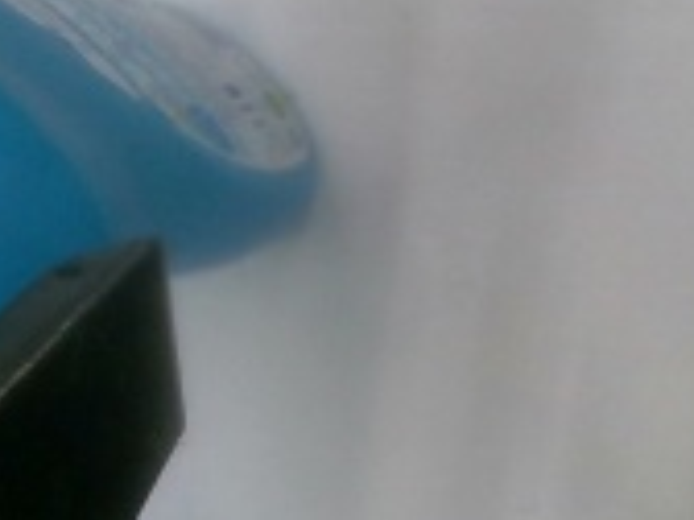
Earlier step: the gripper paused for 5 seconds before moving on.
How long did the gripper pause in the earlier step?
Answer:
5 seconds
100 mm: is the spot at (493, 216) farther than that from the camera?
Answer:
yep
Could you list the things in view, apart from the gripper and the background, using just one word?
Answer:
Container
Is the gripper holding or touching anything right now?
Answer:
I can't tell, because only one dark part of it is in view and it overlaps the blue object.
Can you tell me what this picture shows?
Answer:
A blurry close-up shows a rounded blue object with a patterned, pale label over a whitish surface, with a dark gripper part at the lower left.
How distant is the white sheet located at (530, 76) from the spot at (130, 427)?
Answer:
213 mm
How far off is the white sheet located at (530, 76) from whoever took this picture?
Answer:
277 mm
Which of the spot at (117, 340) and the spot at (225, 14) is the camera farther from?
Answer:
the spot at (225, 14)
